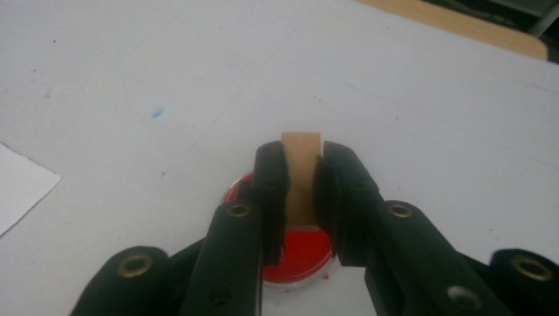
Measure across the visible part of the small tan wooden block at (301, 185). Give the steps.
Real span ≈ 3.2 cm
Opposite edges: (301, 132), (301, 227)
Apparent span = 227 - 132 = 95 px
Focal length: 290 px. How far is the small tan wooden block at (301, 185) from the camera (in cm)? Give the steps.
Distance = focal length × real span / apparent span = 290 × 3.2 / 95 = 9.8 cm
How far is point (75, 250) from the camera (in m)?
0.17
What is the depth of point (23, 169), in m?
0.20
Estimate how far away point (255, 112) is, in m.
0.24
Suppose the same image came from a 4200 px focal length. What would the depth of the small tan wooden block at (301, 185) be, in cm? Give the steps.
Distance = focal length × real span / apparent span = 4200 × 3.2 / 95 = 141.5 cm
